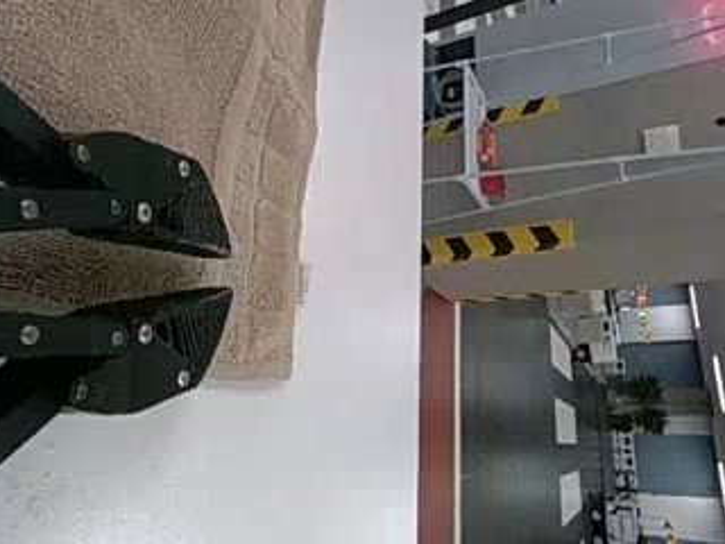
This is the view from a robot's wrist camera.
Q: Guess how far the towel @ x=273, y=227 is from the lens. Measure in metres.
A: 0.27 m
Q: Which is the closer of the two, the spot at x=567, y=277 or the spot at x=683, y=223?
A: the spot at x=683, y=223
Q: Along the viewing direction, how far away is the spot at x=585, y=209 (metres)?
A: 1.95 m
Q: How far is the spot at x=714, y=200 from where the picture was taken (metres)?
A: 1.71 m
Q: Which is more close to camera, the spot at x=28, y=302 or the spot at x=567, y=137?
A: the spot at x=28, y=302
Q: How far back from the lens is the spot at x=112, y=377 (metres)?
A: 0.13 m
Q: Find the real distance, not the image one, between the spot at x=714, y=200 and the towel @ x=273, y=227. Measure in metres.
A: 1.98 m
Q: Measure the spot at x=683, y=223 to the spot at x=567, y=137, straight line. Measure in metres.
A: 0.61 m
